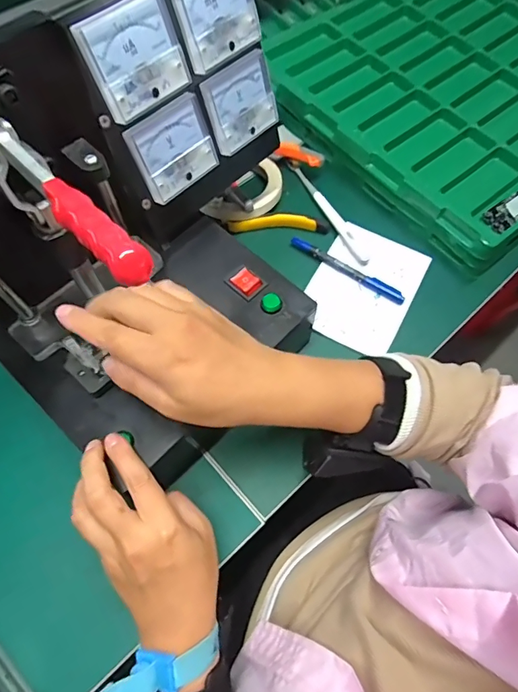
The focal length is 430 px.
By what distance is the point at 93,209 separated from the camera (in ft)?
0.582

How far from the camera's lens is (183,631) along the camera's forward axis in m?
0.281

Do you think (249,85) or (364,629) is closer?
(364,629)

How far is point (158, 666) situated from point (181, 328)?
22.4 cm

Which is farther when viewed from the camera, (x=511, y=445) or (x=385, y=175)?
(x=385, y=175)

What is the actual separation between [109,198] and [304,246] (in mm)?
241

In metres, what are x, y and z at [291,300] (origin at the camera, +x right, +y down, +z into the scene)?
(0.028, -0.038, 0.364)

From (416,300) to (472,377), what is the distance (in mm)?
145

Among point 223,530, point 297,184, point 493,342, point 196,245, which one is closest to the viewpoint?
point 223,530

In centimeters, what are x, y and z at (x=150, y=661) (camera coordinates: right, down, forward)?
(-7.3, 21.1, 27.9)

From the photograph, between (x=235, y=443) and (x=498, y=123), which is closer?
(x=235, y=443)

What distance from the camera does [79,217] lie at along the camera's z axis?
0.173 meters

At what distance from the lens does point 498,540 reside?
24.4cm

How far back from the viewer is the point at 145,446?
314 mm

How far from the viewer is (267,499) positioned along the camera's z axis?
0.367 metres

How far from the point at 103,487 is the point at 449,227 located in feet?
1.350

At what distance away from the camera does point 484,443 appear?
0.964 feet

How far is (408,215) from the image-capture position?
0.486 metres

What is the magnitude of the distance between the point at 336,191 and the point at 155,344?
39.6cm

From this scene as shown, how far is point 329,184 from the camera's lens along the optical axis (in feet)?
1.811

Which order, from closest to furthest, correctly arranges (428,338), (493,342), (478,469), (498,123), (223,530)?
1. (478,469)
2. (223,530)
3. (428,338)
4. (498,123)
5. (493,342)

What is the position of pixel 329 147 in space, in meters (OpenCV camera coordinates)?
(0.086, -0.243, 0.530)

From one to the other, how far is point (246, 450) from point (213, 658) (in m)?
0.156
